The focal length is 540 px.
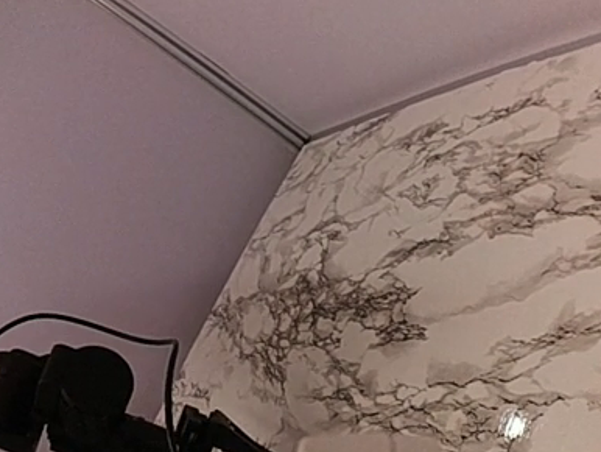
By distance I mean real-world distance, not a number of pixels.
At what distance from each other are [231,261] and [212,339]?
0.676ft

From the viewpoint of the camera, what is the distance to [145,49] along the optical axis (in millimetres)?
963

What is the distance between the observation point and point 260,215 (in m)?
1.03

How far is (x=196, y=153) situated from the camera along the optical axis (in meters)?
0.99

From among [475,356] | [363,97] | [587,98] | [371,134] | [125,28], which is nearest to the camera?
[475,356]

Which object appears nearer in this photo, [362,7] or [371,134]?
[362,7]

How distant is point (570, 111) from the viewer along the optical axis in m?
0.43

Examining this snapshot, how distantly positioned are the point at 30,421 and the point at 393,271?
361 millimetres

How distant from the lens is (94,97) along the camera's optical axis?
2.995 ft

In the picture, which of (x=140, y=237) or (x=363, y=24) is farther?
(x=140, y=237)

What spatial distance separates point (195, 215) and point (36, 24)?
477 millimetres

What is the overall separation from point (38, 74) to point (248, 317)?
580 mm

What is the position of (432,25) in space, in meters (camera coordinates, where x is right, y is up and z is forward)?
(0.157, 0.246, 0.611)

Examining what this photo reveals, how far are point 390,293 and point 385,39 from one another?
0.36 m

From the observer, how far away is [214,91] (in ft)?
3.34

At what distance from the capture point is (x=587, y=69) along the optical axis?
441 millimetres

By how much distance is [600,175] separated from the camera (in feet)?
1.19

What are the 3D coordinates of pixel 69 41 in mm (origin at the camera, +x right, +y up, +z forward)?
(-431, 343, 897)

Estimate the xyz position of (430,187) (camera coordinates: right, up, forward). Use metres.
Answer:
(0.137, 0.041, 0.556)

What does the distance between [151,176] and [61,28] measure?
0.34m

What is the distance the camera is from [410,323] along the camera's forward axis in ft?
1.50

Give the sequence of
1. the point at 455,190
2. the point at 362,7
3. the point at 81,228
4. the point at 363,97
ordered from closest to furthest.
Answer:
the point at 455,190 → the point at 362,7 → the point at 363,97 → the point at 81,228

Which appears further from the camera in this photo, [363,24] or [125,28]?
[125,28]
